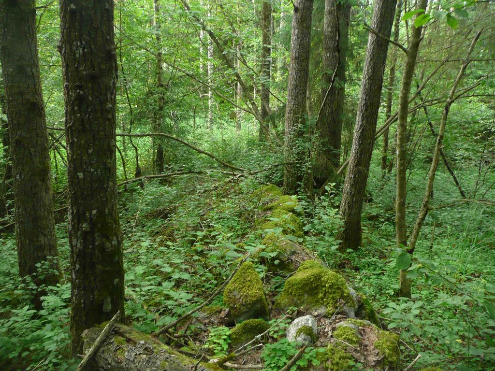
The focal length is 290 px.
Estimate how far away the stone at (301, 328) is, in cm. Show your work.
Edge pixels: (286, 329), (317, 329)
Physical size ≈ 27.5 cm
Apparent size = 317 - 286 = 31 px
Depth = focal length × physical size / apparent size = 290 × 27.5 / 31 = 257.3 cm
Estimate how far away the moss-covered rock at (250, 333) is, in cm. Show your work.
Edge pixels: (230, 344), (267, 322)
Physical size ≈ 42.2 cm
Apparent size = √((267 - 230)² + (344 - 322)²) = 43 px
Depth = focal length × physical size / apparent size = 290 × 42.2 / 43 = 284.6 cm
